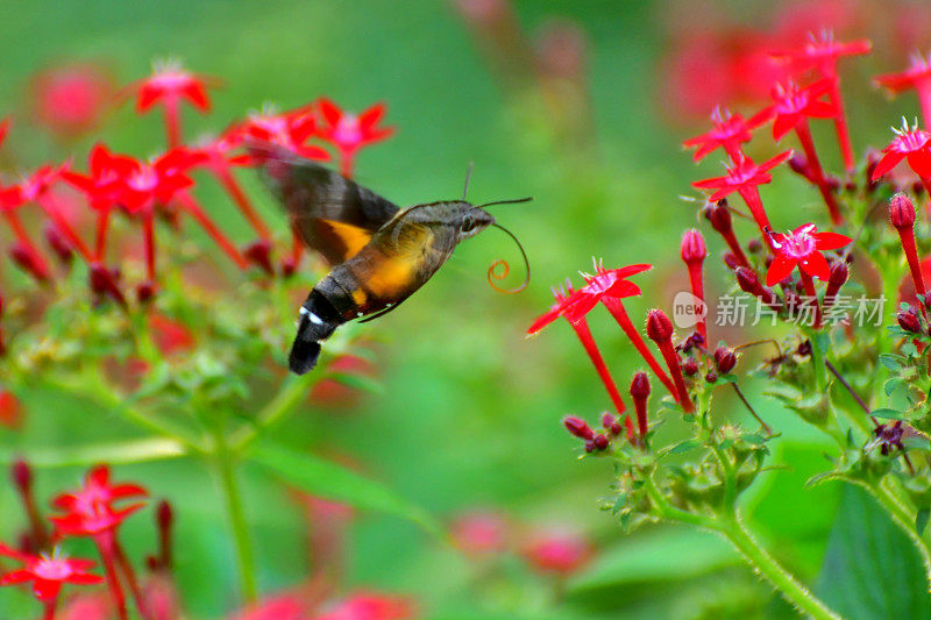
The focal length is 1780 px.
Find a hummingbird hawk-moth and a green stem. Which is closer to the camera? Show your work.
Hummingbird hawk-moth: pixel (363, 244), depth ≈ 34.3 cm
Green stem: pixel (746, 549), depth ≈ 30.1 cm
Comparison: 30.1 < 34.3
Closer: green stem
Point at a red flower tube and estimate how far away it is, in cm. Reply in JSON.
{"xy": [695, 270], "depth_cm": 30.2}
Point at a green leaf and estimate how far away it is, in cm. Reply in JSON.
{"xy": [336, 484], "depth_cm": 35.4}
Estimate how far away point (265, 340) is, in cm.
35.1
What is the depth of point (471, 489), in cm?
50.9
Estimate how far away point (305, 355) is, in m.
0.333
